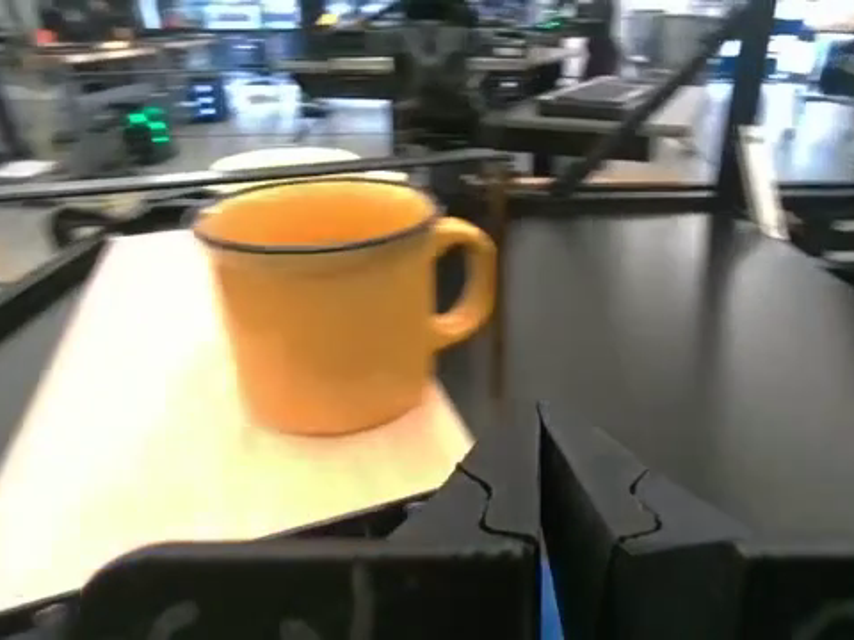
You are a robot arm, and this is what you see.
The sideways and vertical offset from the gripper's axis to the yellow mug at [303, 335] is 8.7 cm to the left and 3.2 cm down.
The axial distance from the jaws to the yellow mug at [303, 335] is 13.3 cm.
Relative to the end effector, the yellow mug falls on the left.
